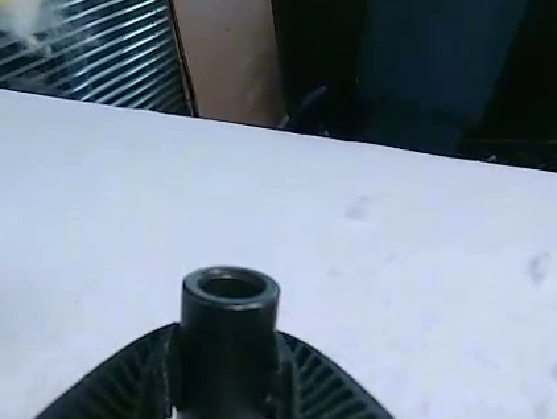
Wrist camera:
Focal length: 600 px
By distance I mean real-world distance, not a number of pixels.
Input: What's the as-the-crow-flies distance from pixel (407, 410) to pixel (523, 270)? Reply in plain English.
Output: ~0.114 m
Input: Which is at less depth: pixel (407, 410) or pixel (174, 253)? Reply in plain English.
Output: Looks like pixel (407, 410).
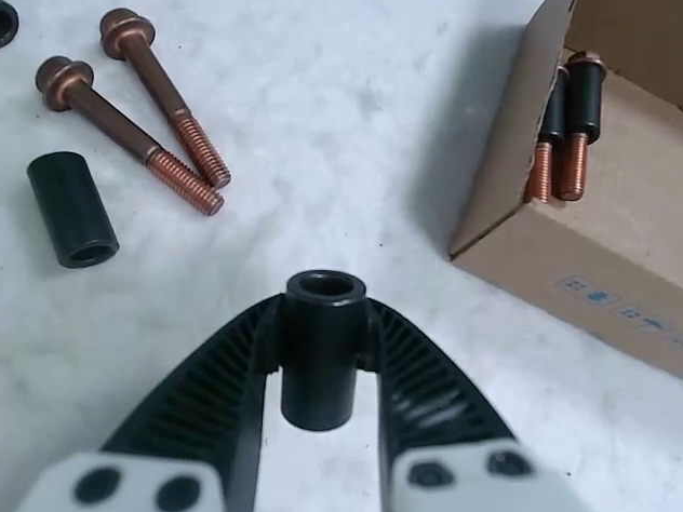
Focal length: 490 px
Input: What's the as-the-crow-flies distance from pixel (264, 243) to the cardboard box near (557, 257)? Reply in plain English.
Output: ~0.093 m
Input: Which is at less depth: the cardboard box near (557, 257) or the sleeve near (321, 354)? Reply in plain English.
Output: Looks like the sleeve.
